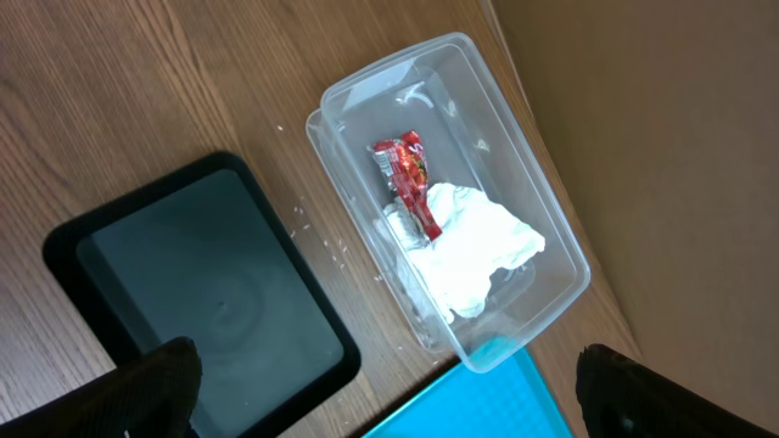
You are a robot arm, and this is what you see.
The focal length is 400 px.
Input: What is the Euclidean distance from the gripper fingertips to the red wrapper at pixel (398,152)? In cm, please. Number only.
Output: 38.6
